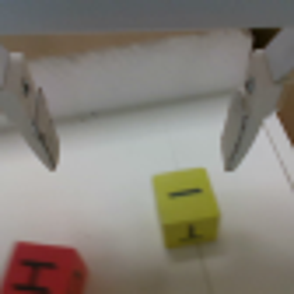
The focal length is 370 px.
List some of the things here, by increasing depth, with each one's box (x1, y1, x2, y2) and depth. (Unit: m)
- red cube: [0, 242, 88, 294], 0.201 m
- yellow cube: [154, 168, 220, 248], 0.215 m
- white towel roll: [32, 28, 252, 119], 0.280 m

